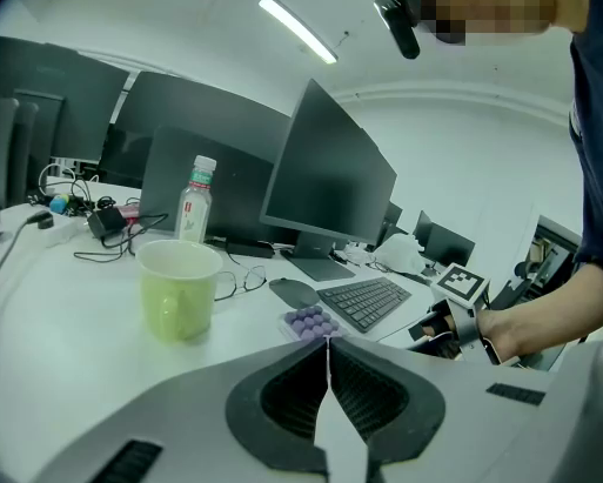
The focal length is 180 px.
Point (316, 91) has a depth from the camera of 31.5 cm.
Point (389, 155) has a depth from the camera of 215.2 cm.
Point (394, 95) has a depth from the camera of 187.1 cm.
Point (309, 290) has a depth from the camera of 34.6 cm.
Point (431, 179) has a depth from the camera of 172.6 cm.
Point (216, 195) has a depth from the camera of 43.7 cm.
